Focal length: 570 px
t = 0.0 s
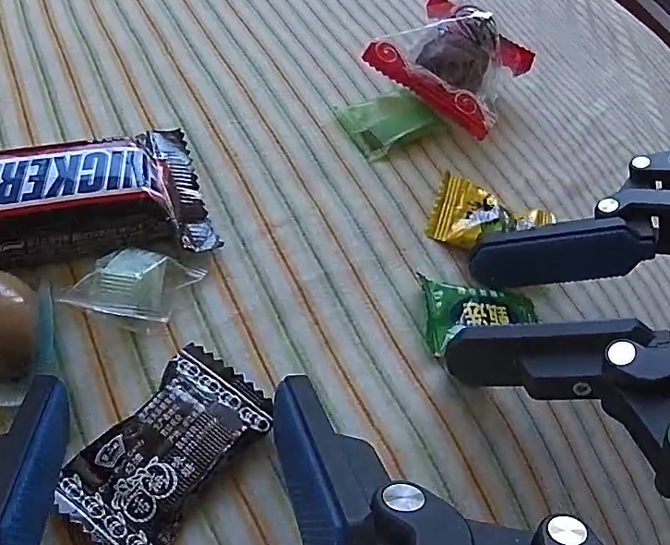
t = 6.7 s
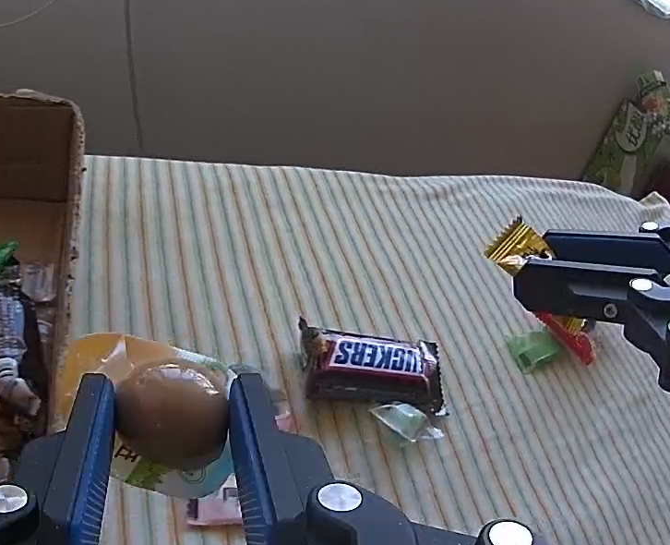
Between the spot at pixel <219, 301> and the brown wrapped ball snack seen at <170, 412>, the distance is 159 mm.
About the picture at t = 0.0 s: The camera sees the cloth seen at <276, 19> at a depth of 221 mm.
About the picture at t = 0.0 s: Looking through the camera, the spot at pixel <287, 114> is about 190 mm away.
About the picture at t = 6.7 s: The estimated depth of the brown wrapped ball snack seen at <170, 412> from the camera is 112 mm.
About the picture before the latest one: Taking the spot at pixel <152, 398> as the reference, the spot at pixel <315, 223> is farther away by 51 mm.
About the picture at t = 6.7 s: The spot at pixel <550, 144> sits 967 mm from the camera.
